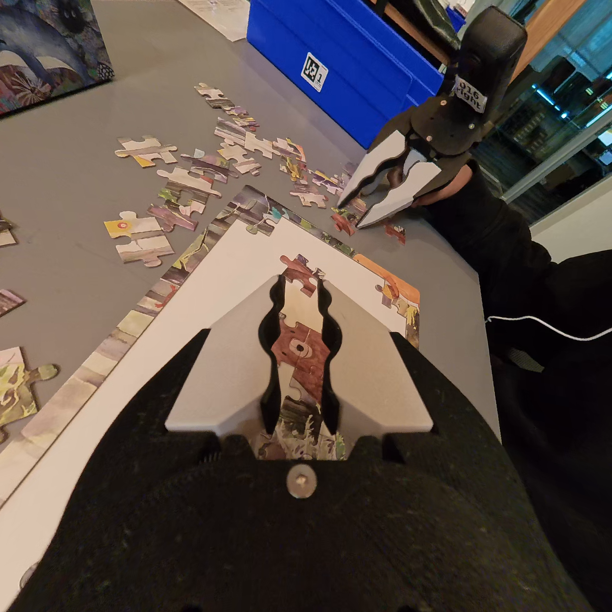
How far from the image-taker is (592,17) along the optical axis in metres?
3.463

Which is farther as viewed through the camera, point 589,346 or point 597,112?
point 597,112

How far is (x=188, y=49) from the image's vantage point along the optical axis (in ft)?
1.057

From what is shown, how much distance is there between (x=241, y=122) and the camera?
0.977ft

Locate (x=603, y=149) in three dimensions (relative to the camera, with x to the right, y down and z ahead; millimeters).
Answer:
(4113, -2157, 3549)

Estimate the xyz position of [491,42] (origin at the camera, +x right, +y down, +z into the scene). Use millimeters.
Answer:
(139, -197, 192)

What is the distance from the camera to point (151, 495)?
48 millimetres

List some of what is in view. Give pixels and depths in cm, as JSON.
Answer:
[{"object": "picture box", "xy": [43, 43], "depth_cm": 18.1}, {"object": "blue bin", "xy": [331, 59], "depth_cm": 36.4}, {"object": "white puzzle board", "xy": [251, 265], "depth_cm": 20.6}]

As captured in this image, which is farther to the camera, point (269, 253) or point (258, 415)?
point (269, 253)

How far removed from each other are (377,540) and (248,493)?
24 millimetres

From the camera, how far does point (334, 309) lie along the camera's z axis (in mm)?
107

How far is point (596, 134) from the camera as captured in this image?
8.705 ft

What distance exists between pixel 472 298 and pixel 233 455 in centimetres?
36.6

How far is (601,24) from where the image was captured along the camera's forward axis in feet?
11.351

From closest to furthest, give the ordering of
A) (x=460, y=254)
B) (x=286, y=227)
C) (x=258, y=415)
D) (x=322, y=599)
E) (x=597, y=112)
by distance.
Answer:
1. (x=322, y=599)
2. (x=258, y=415)
3. (x=286, y=227)
4. (x=460, y=254)
5. (x=597, y=112)

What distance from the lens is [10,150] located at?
0.542 ft

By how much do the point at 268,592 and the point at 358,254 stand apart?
262 millimetres

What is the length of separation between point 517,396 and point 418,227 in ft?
0.781
